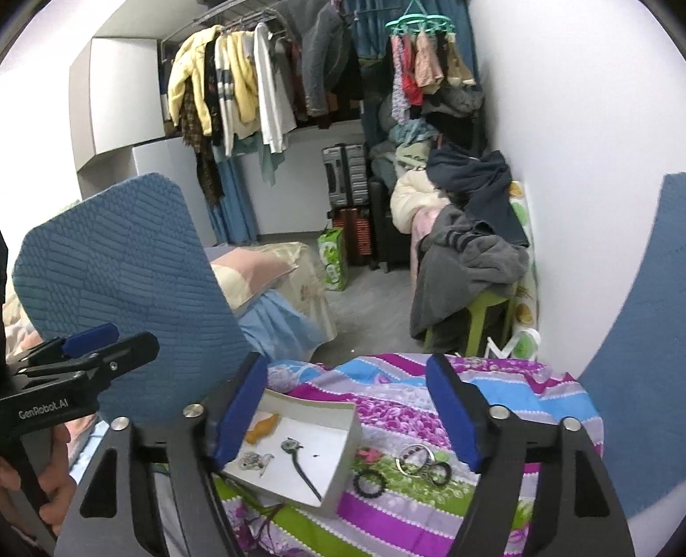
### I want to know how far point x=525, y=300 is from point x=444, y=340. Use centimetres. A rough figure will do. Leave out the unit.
38

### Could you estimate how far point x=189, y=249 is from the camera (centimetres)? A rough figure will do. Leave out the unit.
44

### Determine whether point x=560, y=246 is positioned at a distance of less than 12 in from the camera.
nope

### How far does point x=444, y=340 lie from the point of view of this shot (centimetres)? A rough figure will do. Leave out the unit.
105

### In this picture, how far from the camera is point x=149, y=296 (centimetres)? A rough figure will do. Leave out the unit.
35

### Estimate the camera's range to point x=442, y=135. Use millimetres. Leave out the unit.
1316

